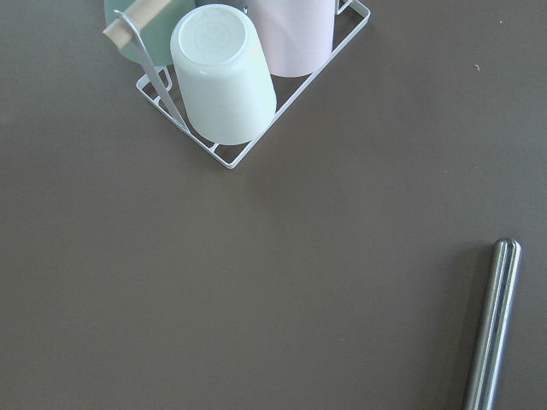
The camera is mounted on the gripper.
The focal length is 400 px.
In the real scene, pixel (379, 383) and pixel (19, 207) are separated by 40 centimetres, point to point.
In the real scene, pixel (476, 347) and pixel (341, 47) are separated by 33 centimetres, point to point.
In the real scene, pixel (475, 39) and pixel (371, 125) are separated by 16 centimetres, point to point.
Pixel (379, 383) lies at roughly 37 centimetres from the camera.
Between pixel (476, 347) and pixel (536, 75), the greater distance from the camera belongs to pixel (536, 75).
